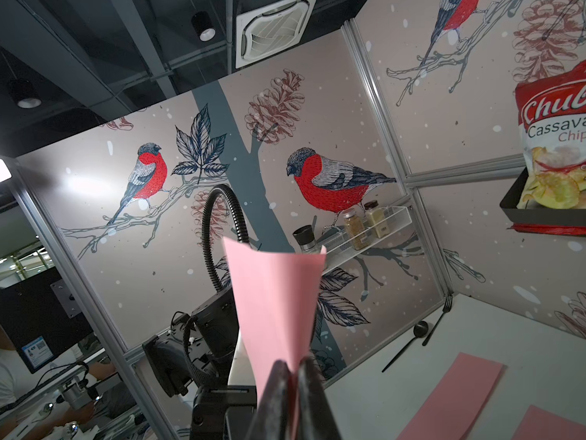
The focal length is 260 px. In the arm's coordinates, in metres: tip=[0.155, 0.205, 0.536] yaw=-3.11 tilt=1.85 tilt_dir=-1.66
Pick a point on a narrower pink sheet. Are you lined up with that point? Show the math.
Narrower pink sheet: pixel (276, 333)
Going straight down, the gripper lands at: (291, 370)
Gap right in the picture ≈ -0.001 m
Gap up in the picture ≈ 0.005 m
Picture right, in the arm's axes = (cos(yaw), sin(yaw)) = (cos(-3.11), sin(-3.11)) = (-1.000, -0.032)
Picture up, in the arm's axes = (-sin(yaw), cos(yaw)) = (0.032, -1.000)
Move = gap right × picture right + gap up × picture up = -0.001 × (-1.000, -0.032) + 0.005 × (0.032, -1.000) = (0.001, -0.005) m
Target = tip + move = (0.155, 0.205) + (0.001, -0.005) = (0.156, 0.200) m
Length of the move = √(0.001² + (-0.005)²) = 0.005 m
Lined up (within 0.02 m)? 0.005 < 0.02, so yes
